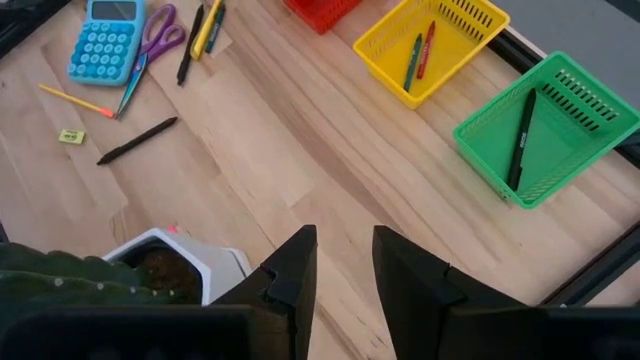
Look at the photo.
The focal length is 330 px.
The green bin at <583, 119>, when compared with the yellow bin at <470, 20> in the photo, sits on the right.
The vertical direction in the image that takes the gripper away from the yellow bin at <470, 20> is down.
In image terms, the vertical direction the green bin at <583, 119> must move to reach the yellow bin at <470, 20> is up.
